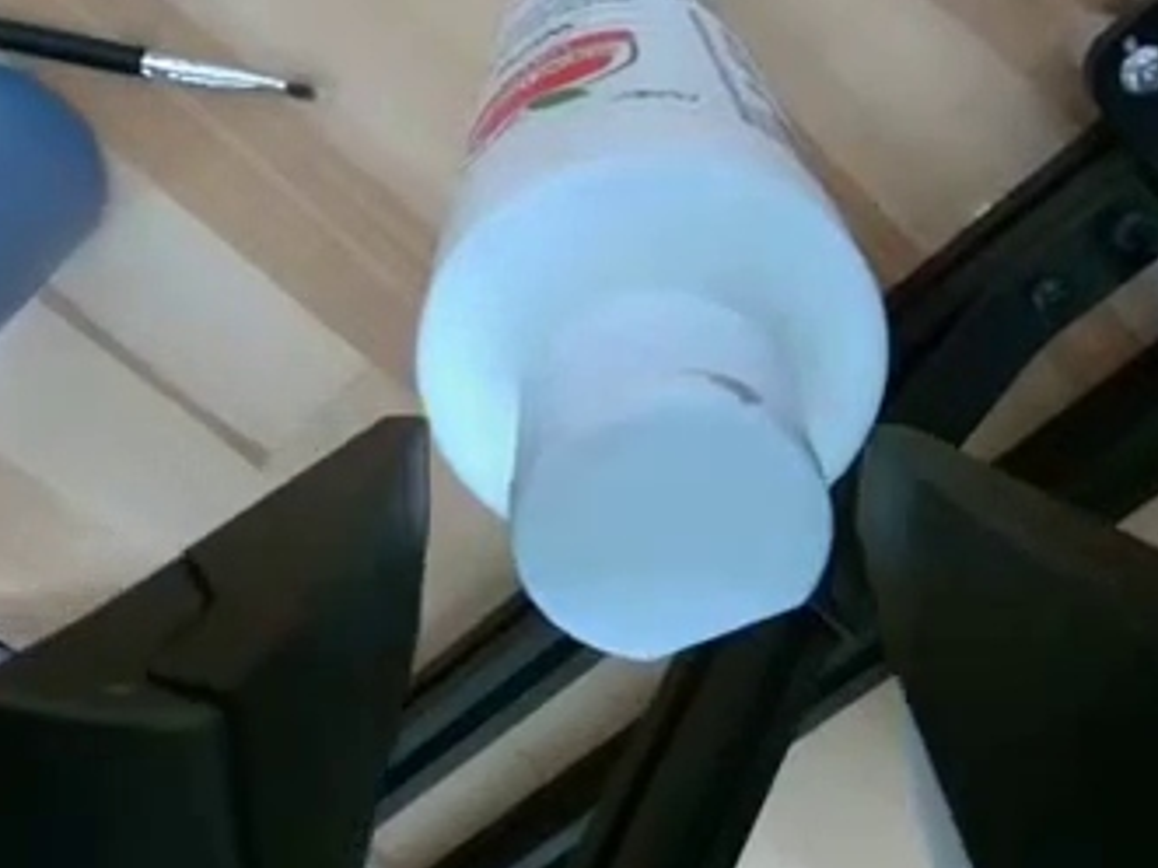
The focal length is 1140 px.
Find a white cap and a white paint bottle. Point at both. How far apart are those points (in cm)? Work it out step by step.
White cap: at (669, 484), depth ≈ 10.1 cm
White paint bottle: at (655, 306), depth ≈ 11.5 cm
Difference across the image ≈ 1.5 cm
Depth difference = 11.5 − 10.1 = 1.4 cm
Straight-line distance = √(difference across the image² + depth difference²) = √(1.5² + 1.4²) = 2.1 cm
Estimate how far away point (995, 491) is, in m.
0.085
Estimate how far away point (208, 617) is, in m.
0.067
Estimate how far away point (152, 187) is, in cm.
25.8
